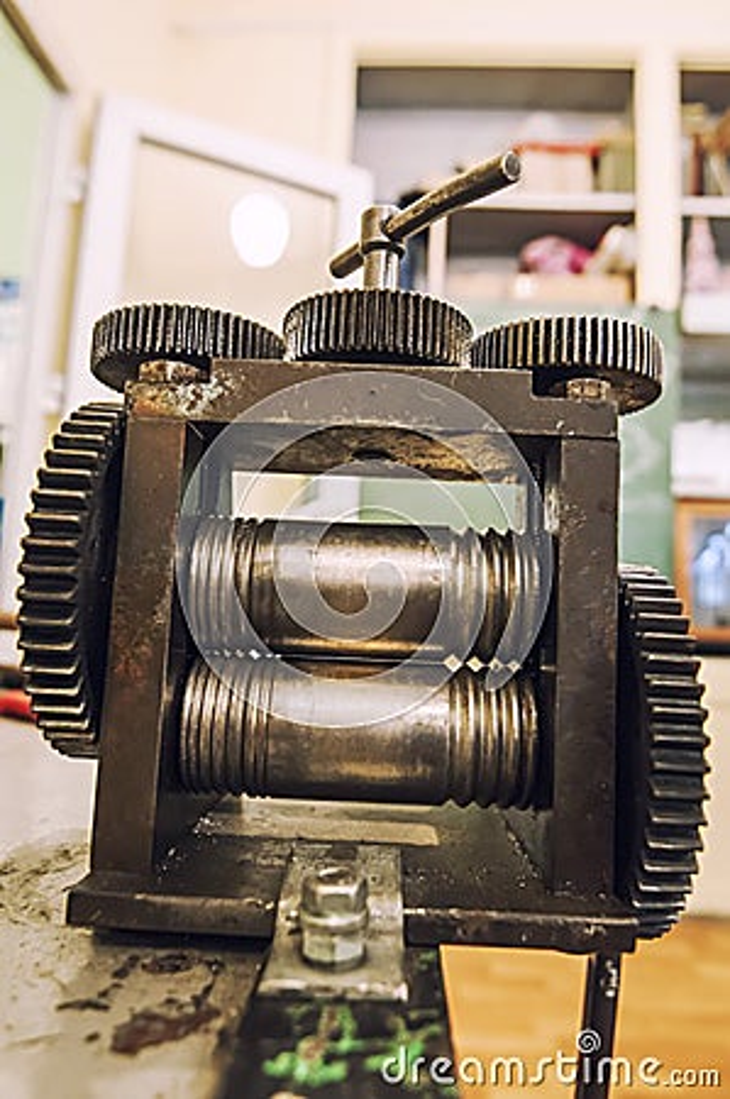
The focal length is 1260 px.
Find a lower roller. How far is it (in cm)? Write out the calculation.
Pixel: (357, 733)
Endpoints: (181, 724), (538, 746)
Size in pixels = √((538 − 181)² + (746 − 724)²) = 358 px
Physical size ≈ 11.5 cm
Depth = focal length × physical size ÷ size in pixels = 1260 × 11.5 ÷ 358 = 40.5 cm
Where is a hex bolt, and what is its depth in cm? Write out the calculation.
Pixel: (335, 917)
Endpoints: (333, 968), (335, 865)
Size in pixels = √((335 − 333)² + (968 − 865)²) = 103 px
Physical size ≈ 2.7 cm
Depth = focal length × physical size ÷ size in pixels = 1260 × 2.7 ÷ 103 = 33.0 cm
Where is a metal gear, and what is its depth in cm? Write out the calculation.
Pixel: (660, 753)
Endpoints: (655, 572), (660, 934)
Size in pixels = √((660 − 655)² + (934 − 572)²) = 362 px
Physical size ≈ 10.6 cm
Depth = focal length × physical size ÷ size in pixels = 1260 × 10.6 ÷ 362 = 36.9 cm
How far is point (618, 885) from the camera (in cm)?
38.4
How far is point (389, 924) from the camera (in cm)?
34.0
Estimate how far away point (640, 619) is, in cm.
38.5
